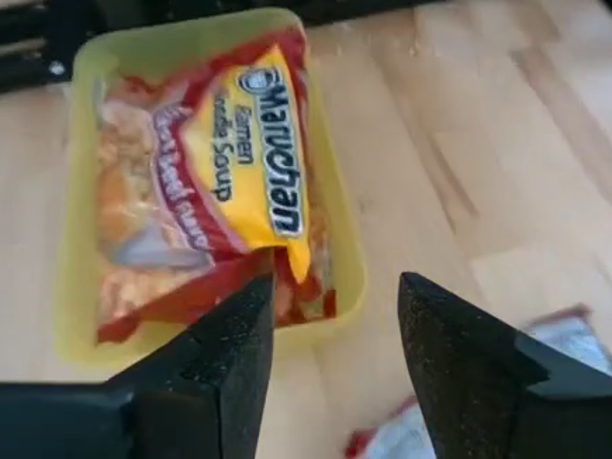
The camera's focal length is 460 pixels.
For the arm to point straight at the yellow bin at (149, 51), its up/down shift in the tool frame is 2.0 inches up.
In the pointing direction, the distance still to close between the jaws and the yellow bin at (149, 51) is 6.6 inches.
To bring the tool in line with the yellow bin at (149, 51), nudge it left.
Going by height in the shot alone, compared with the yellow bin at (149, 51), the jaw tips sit lower.
